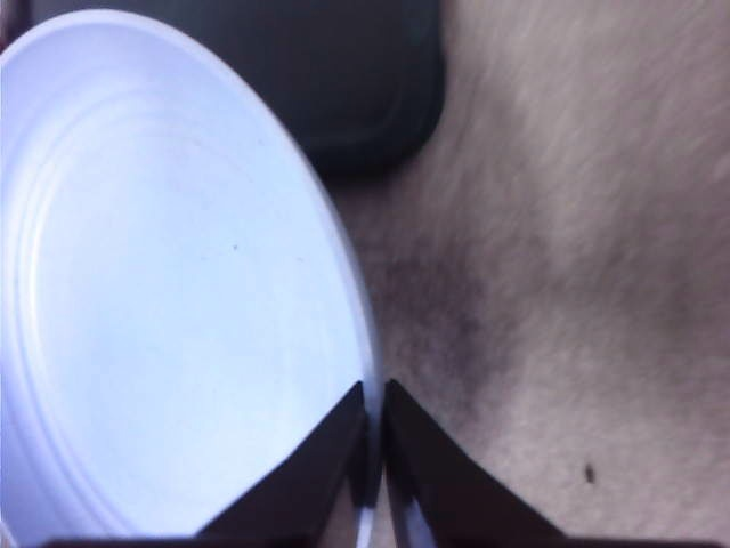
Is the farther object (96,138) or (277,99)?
(277,99)

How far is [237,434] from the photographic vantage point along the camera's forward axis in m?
0.157

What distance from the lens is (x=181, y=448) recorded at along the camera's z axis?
0.560ft

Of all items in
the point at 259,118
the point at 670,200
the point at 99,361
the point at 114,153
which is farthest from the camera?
the point at 99,361

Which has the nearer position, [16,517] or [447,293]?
[447,293]

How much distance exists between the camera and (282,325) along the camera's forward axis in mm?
143

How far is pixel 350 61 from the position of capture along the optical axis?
18.2 cm

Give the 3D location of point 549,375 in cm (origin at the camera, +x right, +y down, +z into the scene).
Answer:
(5.1, 3.0, 15.1)

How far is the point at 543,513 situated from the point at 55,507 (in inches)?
6.91

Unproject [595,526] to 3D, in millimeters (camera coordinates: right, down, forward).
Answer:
(62, 71, 144)

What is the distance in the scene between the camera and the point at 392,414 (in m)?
0.103

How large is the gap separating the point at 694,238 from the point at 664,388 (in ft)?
0.131

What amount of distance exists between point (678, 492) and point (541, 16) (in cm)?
13.7

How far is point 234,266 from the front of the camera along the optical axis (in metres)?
0.150

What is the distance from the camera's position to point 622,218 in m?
0.142

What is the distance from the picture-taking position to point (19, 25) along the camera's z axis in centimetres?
29.0

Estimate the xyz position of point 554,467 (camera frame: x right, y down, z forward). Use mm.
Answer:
(52, 56, 150)

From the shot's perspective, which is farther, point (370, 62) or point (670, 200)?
point (370, 62)

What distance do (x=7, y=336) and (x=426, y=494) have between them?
19.9 centimetres

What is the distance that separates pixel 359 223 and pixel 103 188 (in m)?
0.086

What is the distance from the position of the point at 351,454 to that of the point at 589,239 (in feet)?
0.316

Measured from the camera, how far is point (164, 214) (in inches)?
6.36

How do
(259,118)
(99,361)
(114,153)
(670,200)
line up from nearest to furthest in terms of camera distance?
(259,118) < (670,200) < (114,153) < (99,361)
